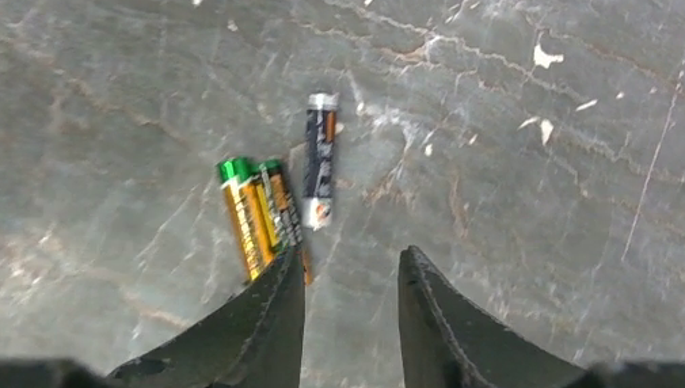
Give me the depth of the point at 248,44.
The depth is 190 millimeters.
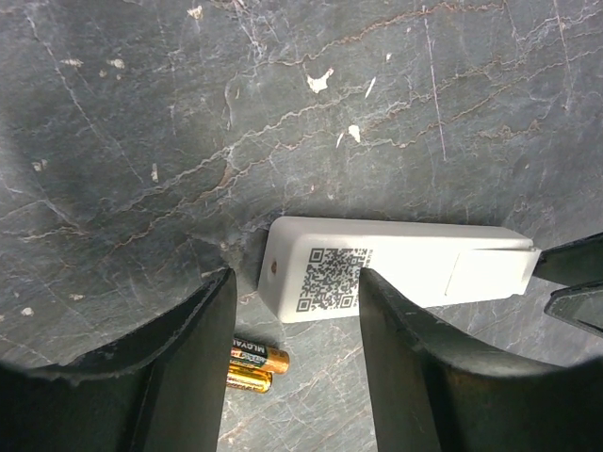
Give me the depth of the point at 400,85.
The depth is 159 millimeters.
